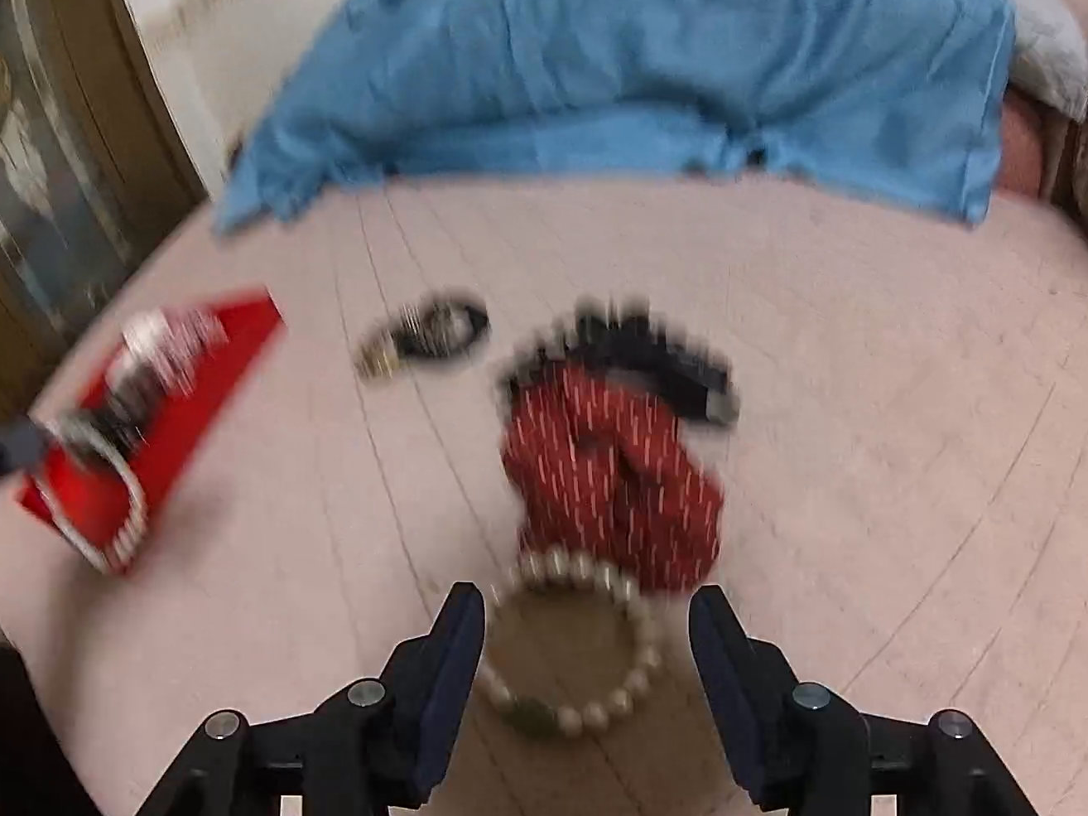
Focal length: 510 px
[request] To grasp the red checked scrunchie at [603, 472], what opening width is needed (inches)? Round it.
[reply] 3
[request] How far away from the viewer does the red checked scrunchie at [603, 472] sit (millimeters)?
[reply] 180
